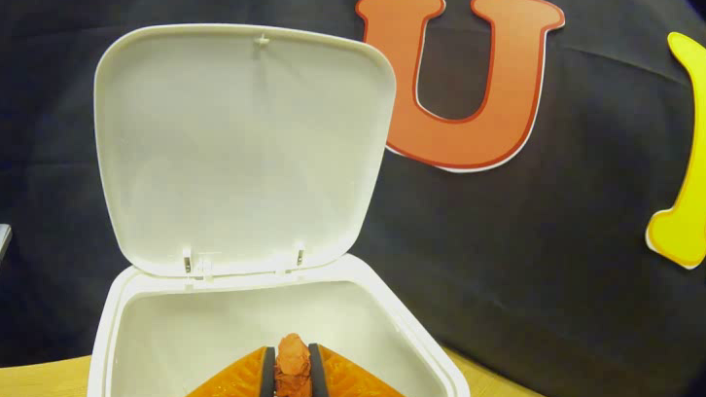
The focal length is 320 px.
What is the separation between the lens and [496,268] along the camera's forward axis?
0.352 m

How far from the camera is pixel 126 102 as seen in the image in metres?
0.139

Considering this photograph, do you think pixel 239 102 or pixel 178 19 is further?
pixel 178 19

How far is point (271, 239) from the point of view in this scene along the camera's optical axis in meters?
0.242

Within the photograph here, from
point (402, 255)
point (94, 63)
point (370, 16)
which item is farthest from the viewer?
point (94, 63)

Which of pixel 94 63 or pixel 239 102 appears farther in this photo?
pixel 94 63

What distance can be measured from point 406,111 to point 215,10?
1.321 feet

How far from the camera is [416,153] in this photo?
37.6 cm

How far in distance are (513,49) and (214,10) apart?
1.597ft

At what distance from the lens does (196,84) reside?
15.7 centimetres

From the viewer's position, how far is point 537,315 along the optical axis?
1.125 ft

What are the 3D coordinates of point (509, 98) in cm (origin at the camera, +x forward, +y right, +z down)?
(29.7, 17.8, -12.3)

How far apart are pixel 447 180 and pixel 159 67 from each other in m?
0.320

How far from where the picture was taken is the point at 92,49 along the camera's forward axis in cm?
48.1

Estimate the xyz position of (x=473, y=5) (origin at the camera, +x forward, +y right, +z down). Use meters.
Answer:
(0.275, 0.155, -0.252)

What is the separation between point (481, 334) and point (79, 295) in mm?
1023

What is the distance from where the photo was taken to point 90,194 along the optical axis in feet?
1.946
